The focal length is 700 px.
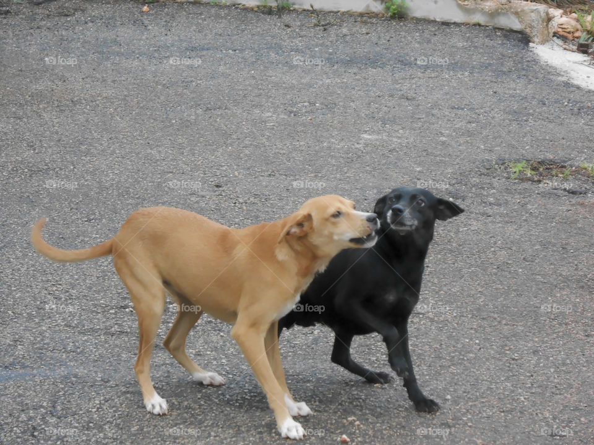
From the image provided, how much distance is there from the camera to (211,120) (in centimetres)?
876

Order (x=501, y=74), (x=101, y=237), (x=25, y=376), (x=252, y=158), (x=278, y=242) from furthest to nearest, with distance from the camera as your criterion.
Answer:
1. (x=501, y=74)
2. (x=252, y=158)
3. (x=101, y=237)
4. (x=25, y=376)
5. (x=278, y=242)

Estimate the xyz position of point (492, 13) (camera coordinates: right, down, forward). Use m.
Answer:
(3.10, -3.32, 11.12)

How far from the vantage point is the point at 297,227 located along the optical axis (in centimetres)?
379

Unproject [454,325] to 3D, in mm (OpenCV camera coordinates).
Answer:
(1169, 765, 5199)

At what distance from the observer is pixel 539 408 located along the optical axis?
425 cm

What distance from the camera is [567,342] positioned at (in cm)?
502

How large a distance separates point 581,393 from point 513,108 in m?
5.50

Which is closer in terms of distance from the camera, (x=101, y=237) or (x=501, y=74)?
(x=101, y=237)

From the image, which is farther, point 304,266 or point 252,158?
point 252,158

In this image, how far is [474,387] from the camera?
4.45m

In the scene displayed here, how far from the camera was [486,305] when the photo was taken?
5473mm

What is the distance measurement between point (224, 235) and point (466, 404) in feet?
5.88

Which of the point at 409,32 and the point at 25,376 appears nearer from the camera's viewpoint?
the point at 25,376

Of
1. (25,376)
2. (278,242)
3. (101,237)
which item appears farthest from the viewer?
(101,237)

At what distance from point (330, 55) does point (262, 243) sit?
709 centimetres

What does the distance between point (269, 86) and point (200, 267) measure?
19.8 feet

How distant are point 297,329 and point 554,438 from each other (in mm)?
1958

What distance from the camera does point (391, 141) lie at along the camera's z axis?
8305 mm

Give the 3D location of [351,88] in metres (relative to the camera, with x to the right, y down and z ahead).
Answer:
(0.75, -1.85, 9.62)

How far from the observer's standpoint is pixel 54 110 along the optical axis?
9.02 metres

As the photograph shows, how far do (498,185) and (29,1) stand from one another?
8858mm

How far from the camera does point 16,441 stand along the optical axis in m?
3.84
